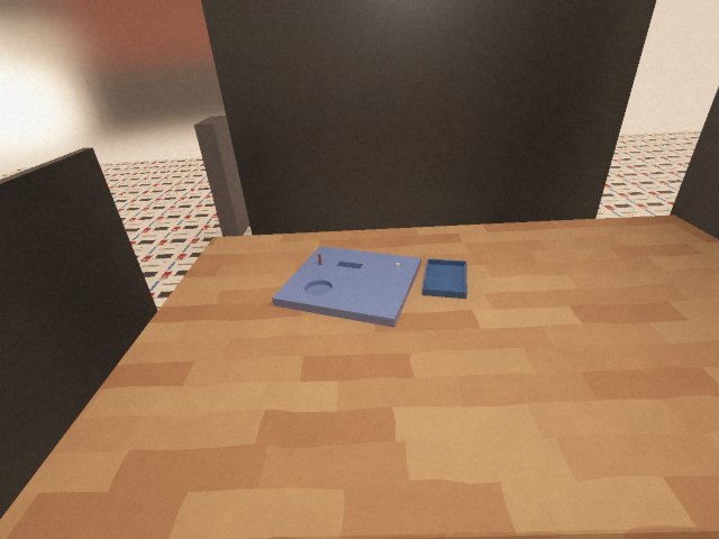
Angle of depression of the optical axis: 31 deg
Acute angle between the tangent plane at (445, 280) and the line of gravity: 90 deg
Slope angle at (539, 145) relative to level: 90 deg
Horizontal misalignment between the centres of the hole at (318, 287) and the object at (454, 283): 214 millimeters
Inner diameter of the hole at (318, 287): 46 millimeters
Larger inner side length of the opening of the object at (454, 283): 94 millimeters
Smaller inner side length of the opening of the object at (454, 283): 63 millimeters
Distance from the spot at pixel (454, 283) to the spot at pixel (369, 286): 143 millimeters
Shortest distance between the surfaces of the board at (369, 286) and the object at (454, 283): 11 millimeters
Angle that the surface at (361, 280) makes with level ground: 0 deg
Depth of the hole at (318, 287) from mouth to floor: 9 millimeters
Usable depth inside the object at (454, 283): 9 millimeters
